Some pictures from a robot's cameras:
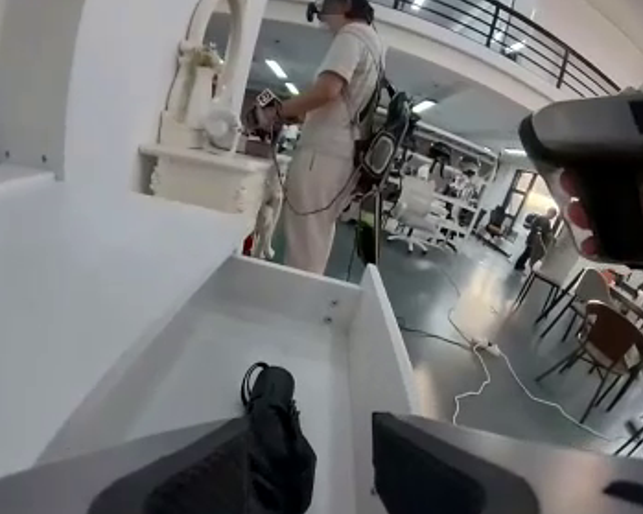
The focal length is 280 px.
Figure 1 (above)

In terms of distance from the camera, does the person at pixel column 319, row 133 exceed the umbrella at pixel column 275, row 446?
Yes.
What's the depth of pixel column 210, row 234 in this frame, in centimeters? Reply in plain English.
The distance from the camera to pixel column 210, row 234 is 33.7cm.
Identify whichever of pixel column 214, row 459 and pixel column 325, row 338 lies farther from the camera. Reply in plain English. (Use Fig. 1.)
Between pixel column 214, row 459 and pixel column 325, row 338, the object deeper in the scene is pixel column 325, row 338.
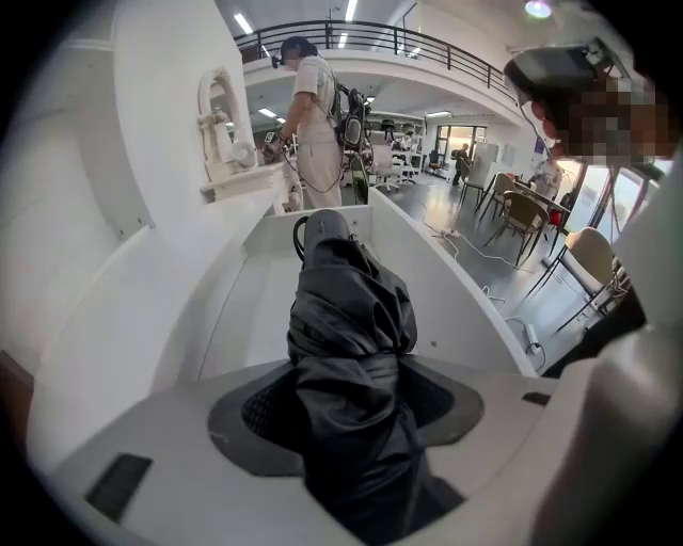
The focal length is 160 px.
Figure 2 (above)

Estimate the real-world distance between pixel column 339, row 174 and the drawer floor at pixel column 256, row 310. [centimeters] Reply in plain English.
As the crow flies, pixel column 339, row 174 to the drawer floor at pixel column 256, row 310 is 118.9cm.
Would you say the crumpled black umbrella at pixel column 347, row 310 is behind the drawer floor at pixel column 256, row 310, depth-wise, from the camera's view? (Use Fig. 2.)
No.
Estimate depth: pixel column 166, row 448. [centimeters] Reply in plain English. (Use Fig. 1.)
The camera sees pixel column 166, row 448 at a depth of 6.9cm.
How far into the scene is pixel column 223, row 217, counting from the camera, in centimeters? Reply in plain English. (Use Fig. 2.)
Pixel column 223, row 217 appears at a camera distance of 21.7cm.
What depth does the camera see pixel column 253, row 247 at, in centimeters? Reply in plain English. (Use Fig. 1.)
The distance from the camera to pixel column 253, row 247 is 195.1cm.
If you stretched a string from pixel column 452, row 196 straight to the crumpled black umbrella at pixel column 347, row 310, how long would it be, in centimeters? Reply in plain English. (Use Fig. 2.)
The real-world distance between pixel column 452, row 196 and the crumpled black umbrella at pixel column 347, row 310 is approximately 394.1cm.
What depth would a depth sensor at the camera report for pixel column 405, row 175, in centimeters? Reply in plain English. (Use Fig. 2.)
Pixel column 405, row 175 appears at a camera distance of 346.8cm.
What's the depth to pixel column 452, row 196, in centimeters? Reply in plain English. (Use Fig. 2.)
The range from the camera to pixel column 452, row 196 is 281.8cm.
